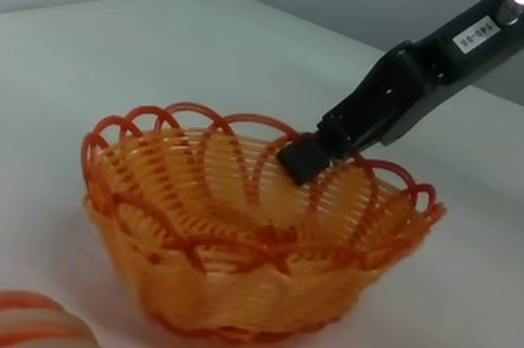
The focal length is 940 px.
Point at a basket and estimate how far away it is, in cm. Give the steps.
Location: (232, 254)
Opposite edges: (85, 200), (402, 258)
Size in the image = sqrt((402 - 85)^2 + (258 - 200)^2) = 322 px
Actual size ≈ 12.3 cm
Depth = focal length * actual size / size in the image = 940 * 12.3 / 322 = 35.9 cm
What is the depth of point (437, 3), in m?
0.86
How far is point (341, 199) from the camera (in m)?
0.42
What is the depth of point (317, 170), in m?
0.42
